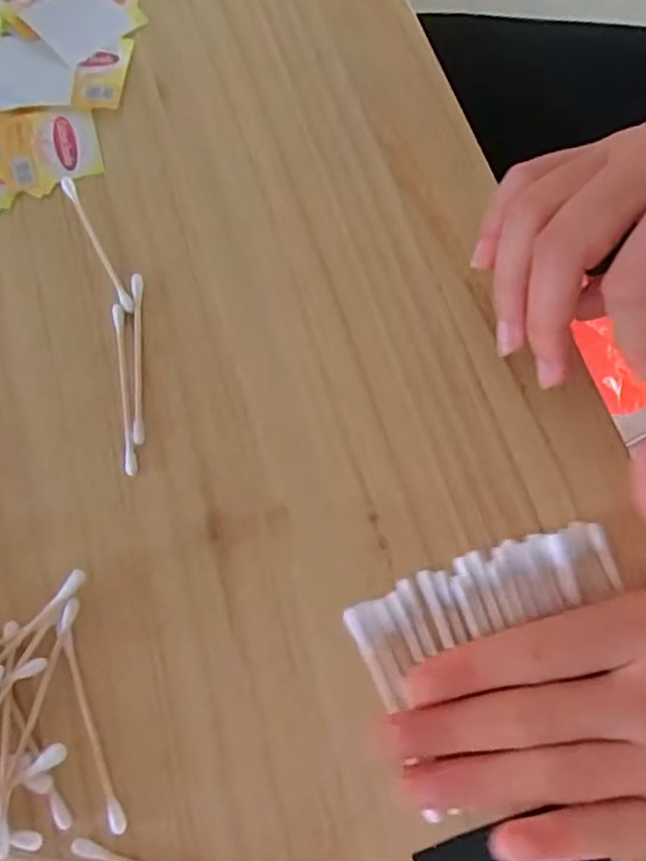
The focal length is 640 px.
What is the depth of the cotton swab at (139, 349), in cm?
25.4
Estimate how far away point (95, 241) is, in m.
0.268
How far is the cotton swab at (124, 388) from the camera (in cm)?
25.1
